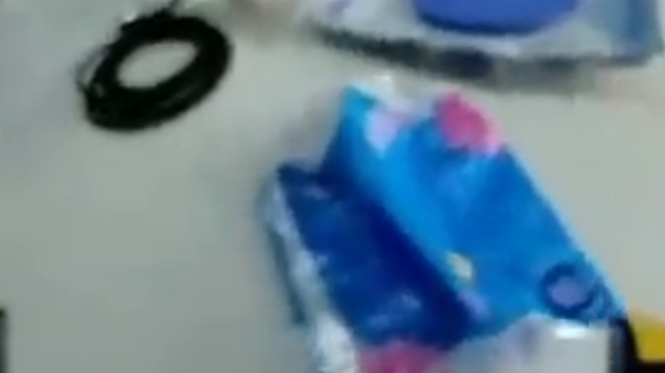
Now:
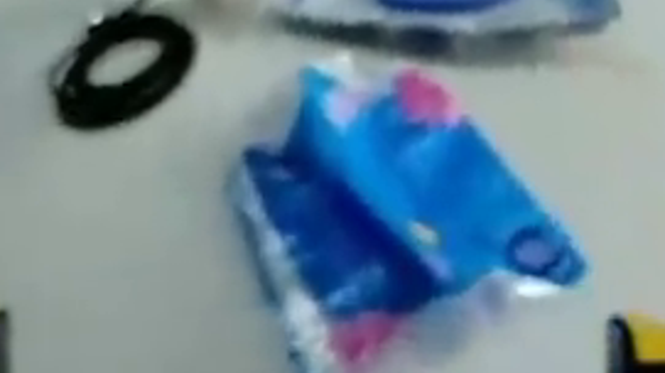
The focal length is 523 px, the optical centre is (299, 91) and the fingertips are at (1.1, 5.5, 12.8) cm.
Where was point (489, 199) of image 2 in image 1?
[525, 231]
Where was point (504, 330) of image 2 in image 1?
[535, 369]
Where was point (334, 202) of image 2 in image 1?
[372, 227]
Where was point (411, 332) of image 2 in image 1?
[445, 369]
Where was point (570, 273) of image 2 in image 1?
[602, 313]
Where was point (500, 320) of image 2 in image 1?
[532, 360]
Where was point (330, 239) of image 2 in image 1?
[365, 265]
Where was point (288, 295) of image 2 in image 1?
[317, 319]
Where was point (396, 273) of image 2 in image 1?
[431, 307]
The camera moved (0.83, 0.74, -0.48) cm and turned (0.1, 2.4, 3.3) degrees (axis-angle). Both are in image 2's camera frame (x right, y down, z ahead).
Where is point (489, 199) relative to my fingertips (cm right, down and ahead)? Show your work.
Match in image 1: (525, 231)
Lens distortion: too large to triangulate
Depth ~ 18.8 cm
Right of the camera ~ 7.3 cm
Down from the camera ~ 4.2 cm
Offset = (right, down, depth) - fingertips = (7.3, 4.2, 18.8) - (1.1, 5.5, 12.8) = (6.2, -1.3, 6.0) cm
If I closed now, would that point be between the fingertips? no
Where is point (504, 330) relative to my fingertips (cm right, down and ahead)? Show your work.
Match in image 1: (535, 369)
Lens distortion: too large to triangulate
Depth ~ 15.6 cm
Right of the camera ~ 7.0 cm
Down from the camera ~ 8.2 cm
Offset = (right, down, depth) - fingertips = (7.0, 8.2, 15.6) - (1.1, 5.5, 12.8) = (5.9, 2.7, 2.8) cm
If I closed now, would that point be between the fingertips? no
